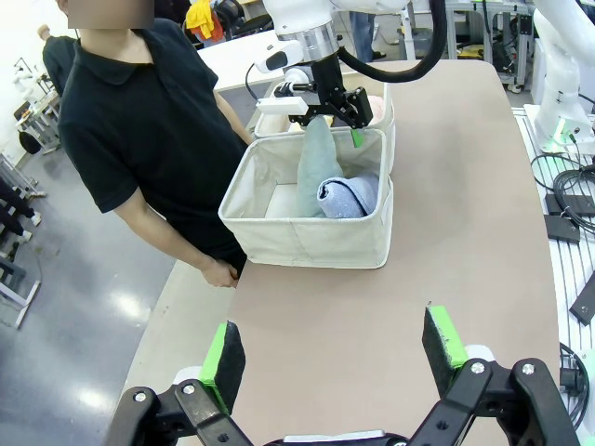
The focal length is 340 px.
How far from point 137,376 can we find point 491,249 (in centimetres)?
176.3

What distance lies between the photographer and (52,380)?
1.675 meters

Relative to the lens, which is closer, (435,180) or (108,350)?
(435,180)

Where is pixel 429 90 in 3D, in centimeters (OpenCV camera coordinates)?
(38.0, -38.6, 85.1)

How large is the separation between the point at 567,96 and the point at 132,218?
3.741 ft

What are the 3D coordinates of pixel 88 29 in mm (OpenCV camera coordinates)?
(-368, -352, 445)

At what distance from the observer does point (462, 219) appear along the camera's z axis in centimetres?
59.0

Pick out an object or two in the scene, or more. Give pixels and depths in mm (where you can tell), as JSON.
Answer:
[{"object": "grey-teal towel", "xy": [320, 172]}, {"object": "black shirt", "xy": [140, 120], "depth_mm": 601}]

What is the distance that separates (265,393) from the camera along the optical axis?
0.508 meters

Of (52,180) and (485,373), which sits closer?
(485,373)

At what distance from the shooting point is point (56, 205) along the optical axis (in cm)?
298.7

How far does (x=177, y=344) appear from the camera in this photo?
1.629 meters

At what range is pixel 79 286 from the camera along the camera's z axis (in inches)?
83.81

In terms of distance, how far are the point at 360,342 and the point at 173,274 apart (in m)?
1.646

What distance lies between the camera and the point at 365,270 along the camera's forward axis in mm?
591

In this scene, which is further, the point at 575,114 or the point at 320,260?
the point at 575,114

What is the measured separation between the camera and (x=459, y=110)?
771 millimetres

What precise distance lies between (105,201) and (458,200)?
717 millimetres
